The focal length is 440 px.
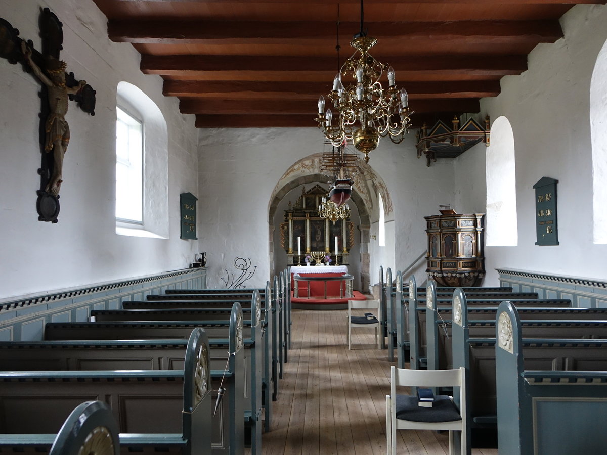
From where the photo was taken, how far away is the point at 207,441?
1605 mm

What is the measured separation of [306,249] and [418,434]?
12434mm

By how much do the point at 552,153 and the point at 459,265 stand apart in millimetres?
2669

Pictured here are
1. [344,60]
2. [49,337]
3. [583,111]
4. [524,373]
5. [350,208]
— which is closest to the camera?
[524,373]

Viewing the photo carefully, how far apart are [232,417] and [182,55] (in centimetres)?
531

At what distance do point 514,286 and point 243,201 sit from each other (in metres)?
5.15

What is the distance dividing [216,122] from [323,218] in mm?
7538

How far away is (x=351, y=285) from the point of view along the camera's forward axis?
12211mm

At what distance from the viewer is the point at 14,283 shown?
324 cm

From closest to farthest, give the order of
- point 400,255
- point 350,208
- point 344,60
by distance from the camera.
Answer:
point 344,60 → point 400,255 → point 350,208

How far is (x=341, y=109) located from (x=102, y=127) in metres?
2.69

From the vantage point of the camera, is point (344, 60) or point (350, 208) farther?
point (350, 208)

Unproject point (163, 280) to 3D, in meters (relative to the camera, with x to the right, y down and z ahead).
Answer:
(-2.05, 0.78, 6.49)

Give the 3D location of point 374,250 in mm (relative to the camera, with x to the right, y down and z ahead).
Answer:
(2242, 731, 14133)

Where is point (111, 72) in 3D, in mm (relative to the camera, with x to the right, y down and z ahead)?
(-2210, -1786, 5105)

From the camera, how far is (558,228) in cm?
534

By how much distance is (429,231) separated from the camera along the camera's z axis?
8.07m

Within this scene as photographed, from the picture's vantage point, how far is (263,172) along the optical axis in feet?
29.6

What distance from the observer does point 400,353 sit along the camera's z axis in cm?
508

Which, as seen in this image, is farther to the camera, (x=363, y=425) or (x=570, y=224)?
(x=570, y=224)

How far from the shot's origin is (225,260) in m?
8.95

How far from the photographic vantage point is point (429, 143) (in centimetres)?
779

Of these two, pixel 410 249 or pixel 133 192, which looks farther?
pixel 410 249
